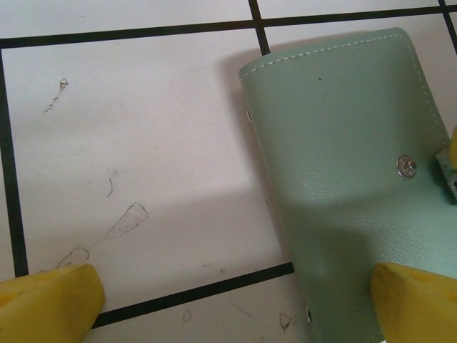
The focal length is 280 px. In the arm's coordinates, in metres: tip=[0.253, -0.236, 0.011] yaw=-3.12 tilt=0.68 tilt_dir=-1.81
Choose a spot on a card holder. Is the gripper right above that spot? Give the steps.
Card holder: at (343, 143)
Where the gripper would land: (227, 272)
Error right in the picture ≈ 0.037 m
Error up in the picture ≈ 0.044 m
Picture right, in the arm's axes = (cos(yaw), sin(yaw)) = (cos(-3.12), sin(-3.12)) = (-1.000, -0.022)
Picture up, in the arm's axes = (-sin(yaw), cos(yaw)) = (0.022, -1.000)
Move = error right * picture right + error up * picture up = 0.037 * (-1.000, -0.022) + 0.044 * (0.022, -1.000) = (-0.036, -0.045) m
New position = tip + move = (0.253, -0.236) + (-0.036, -0.045) = (0.217, -0.281) m
Distance to move = sqrt((-0.036)^2 + (-0.045)^2) = 0.058 m
Lined up (within 0.02 m)? 0.058 >= 0.02, so no
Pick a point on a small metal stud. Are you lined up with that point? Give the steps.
Small metal stud: at (406, 166)
Where the gripper would land: (227, 272)
Error right in the picture ≈ 0.062 m
Error up in the picture ≈ 0.037 m
Picture right, in the arm's axes = (cos(yaw), sin(yaw)) = (cos(-3.12), sin(-3.12)) = (-1.000, -0.022)
Picture up, in the arm's axes = (-sin(yaw), cos(yaw)) = (0.022, -1.000)
Move = error right * picture right + error up * picture up = 0.062 * (-1.000, -0.022) + 0.037 * (0.022, -1.000) = (-0.061, -0.038) m
New position = tip + move = (0.253, -0.236) + (-0.061, -0.038) = (0.192, -0.274) m
Distance to move = sqrt((-0.061)^2 + (-0.038)^2) = 0.072 m
Lined up (within 0.02 m)? 0.072 >= 0.02, so no
